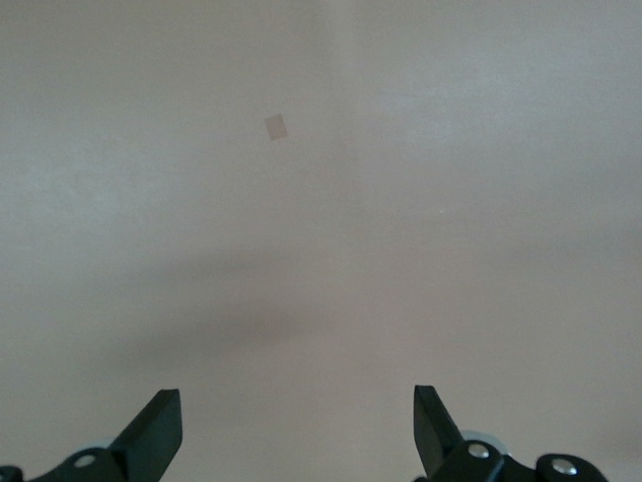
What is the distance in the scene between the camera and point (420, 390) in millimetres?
142

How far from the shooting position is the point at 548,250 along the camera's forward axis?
0.523 metres

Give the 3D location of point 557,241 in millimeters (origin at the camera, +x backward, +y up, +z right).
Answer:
(-520, 0, 317)

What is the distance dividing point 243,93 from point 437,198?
0.930ft

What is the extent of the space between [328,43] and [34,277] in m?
0.512

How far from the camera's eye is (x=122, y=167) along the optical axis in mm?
522

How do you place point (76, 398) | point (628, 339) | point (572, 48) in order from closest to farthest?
1. point (572, 48)
2. point (628, 339)
3. point (76, 398)

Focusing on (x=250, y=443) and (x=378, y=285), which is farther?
(x=250, y=443)

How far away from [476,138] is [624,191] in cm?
20.8

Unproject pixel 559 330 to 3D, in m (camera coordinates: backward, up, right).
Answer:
(-0.542, -0.125, 0.334)

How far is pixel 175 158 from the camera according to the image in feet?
1.698

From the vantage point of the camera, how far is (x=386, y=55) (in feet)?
1.598

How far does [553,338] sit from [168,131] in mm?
595

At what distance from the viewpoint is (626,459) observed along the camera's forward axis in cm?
57.3

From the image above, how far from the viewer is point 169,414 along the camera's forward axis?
0.456ft

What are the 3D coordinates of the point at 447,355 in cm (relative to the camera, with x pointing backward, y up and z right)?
(-55.4, -16.3, 18.0)

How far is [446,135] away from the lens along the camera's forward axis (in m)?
0.502

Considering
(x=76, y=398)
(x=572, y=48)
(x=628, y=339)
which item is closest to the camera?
(x=572, y=48)

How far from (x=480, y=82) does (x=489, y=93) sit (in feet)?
0.060

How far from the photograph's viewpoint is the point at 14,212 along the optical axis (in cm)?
53.7

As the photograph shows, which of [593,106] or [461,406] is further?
[461,406]

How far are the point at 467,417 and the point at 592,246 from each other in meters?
0.299

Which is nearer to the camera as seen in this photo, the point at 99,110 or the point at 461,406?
the point at 99,110
